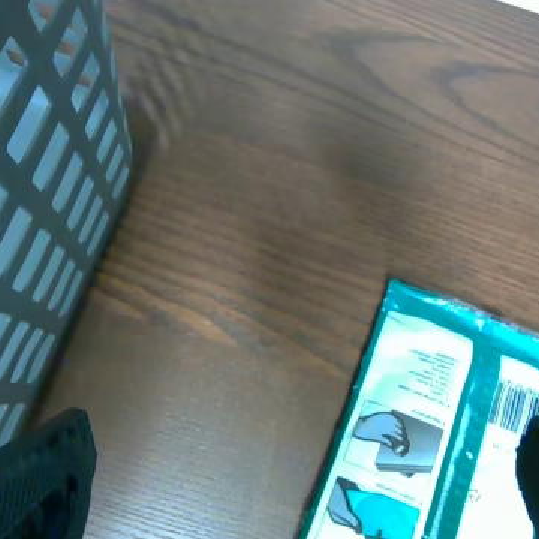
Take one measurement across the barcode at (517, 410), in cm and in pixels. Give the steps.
True size ~ 2.8 cm
Endpoints: (511, 429), (525, 387)
Size in the image = sqrt((525 - 511)**2 + (429 - 387)**2) = 44 px
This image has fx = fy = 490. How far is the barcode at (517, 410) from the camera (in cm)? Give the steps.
Distance from the camera = focal length * true size / size in the image = 490 * 2.8 / 44 = 31.2 cm
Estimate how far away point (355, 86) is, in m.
0.379
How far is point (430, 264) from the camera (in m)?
0.344
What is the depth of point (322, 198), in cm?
34.8
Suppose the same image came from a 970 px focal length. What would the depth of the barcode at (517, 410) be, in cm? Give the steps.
Distance from the camera = focal length * true size / size in the image = 970 * 2.8 / 44 = 61.7 cm
